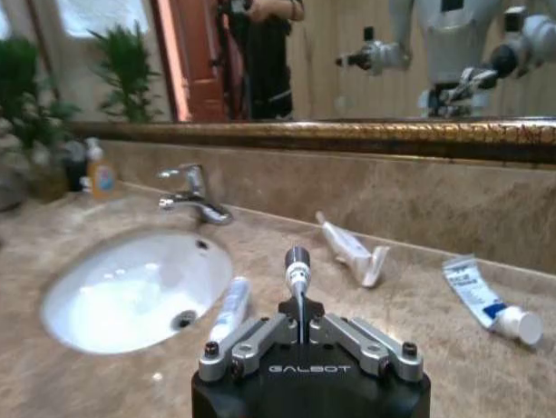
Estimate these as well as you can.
camera range to the point at (389, 277) (mm): 494
camera proximity the point at (55, 213) vs the point at (84, 154): point at (55, 213)
the point at (145, 127) distance from lens (mm): 964
the point at (134, 192) vs the point at (131, 410) nearer: point at (131, 410)
range to the point at (38, 166) (mm): 1104
